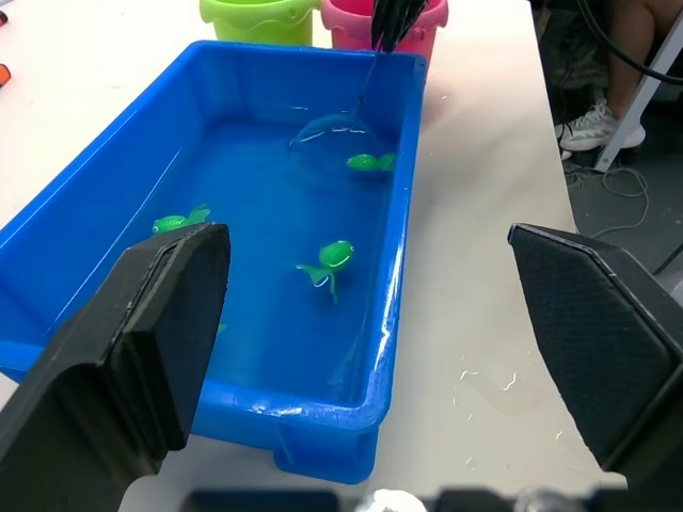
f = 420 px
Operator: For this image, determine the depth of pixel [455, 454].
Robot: 20.4 cm
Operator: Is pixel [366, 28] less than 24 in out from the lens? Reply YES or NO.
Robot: YES
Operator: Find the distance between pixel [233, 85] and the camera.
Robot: 34.2 cm
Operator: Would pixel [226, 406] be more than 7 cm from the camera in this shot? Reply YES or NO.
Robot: YES
